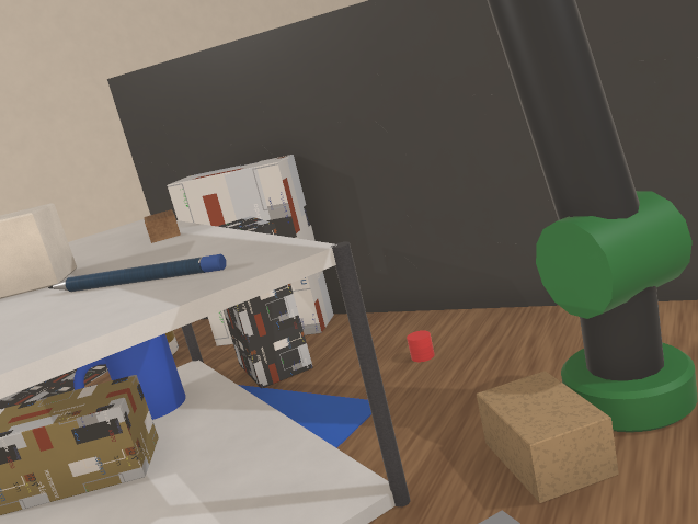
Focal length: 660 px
1. Report the depth value at the block at 161,226. Round it.
around 61 centimetres
2. Say the depth of the box at 548,435. Round it.
around 44 centimetres
3. The box at 548,435 from the block at 161,226, distance? Round it.
around 38 centimetres
4. Between the cylinder at 420,345 and point 233,179, which is further from where the shot was taken?
point 233,179
5. What's the range from the camera to point 248,265? Round it.
around 44 centimetres
